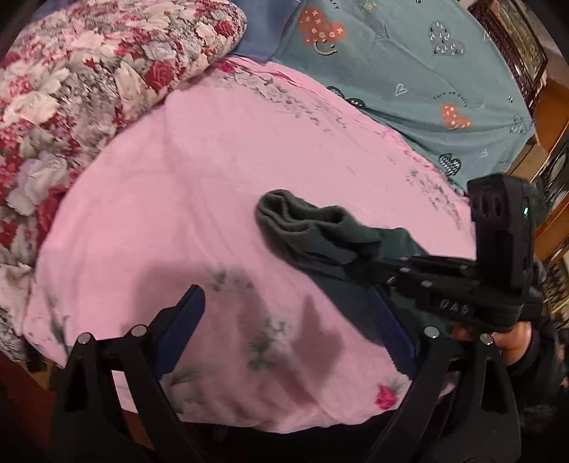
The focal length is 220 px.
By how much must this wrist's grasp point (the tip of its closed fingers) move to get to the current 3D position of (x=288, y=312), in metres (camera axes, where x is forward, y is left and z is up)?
(0.040, -0.004, -0.036)

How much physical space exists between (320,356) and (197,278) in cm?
11.6

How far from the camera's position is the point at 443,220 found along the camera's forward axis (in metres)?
0.494

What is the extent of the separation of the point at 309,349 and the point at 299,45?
773mm

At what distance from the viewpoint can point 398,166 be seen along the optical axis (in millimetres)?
537

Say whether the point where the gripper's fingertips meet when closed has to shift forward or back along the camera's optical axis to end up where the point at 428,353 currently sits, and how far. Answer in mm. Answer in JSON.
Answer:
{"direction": "back", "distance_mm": 75}

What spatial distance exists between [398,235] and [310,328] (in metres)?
0.213

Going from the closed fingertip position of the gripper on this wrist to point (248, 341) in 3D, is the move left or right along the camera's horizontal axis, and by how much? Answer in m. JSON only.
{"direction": "left", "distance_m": 0.026}

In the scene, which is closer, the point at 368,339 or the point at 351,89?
the point at 368,339

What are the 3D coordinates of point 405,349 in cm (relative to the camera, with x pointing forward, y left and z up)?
(6.3, -4.6, -4.7)

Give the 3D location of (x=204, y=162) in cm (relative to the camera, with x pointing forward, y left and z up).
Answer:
(24.1, 9.5, 7.6)

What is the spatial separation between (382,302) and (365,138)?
0.543m

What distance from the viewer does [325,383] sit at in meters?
0.139

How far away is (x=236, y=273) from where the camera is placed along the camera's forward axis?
0.566ft

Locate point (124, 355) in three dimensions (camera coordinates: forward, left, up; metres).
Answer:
(0.051, 0.056, -0.045)

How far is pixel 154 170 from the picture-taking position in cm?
20.1

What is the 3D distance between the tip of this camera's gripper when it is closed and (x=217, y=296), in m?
0.058

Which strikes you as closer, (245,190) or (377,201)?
(245,190)

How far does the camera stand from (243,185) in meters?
0.246

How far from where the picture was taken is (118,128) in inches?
7.90

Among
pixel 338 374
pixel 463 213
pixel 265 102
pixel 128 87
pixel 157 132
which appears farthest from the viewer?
pixel 463 213

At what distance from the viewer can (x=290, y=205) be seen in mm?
203

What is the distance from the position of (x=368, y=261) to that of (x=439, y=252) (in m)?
0.335

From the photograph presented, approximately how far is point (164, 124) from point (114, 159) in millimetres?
96

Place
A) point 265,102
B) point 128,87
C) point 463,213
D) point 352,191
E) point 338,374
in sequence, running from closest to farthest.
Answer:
1. point 338,374
2. point 128,87
3. point 352,191
4. point 265,102
5. point 463,213

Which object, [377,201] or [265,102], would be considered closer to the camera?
[377,201]

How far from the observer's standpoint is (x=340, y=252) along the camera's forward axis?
0.169 meters
